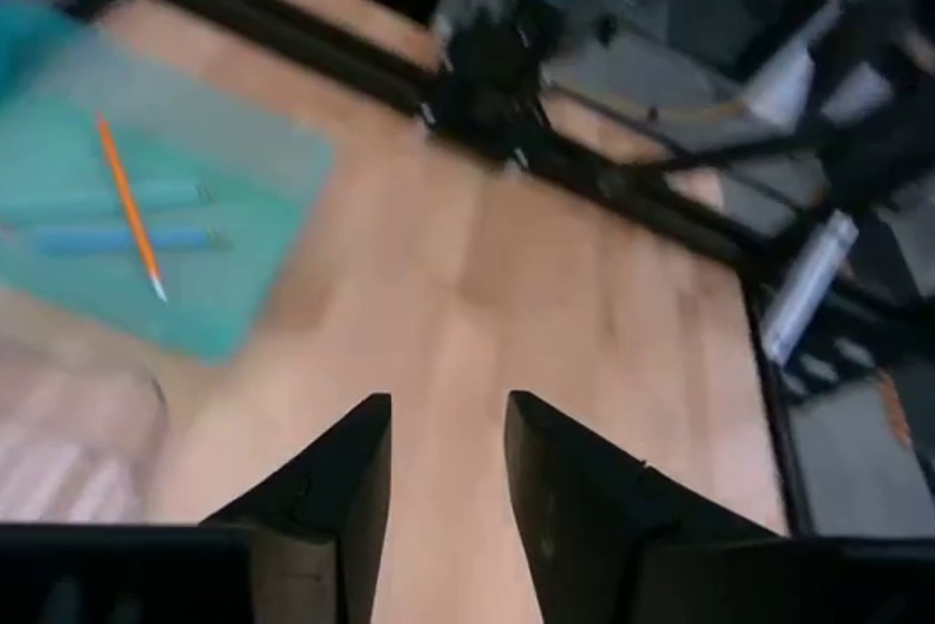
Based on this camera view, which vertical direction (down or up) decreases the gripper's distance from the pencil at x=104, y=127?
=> up
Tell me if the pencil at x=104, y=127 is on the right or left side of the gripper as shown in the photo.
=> left
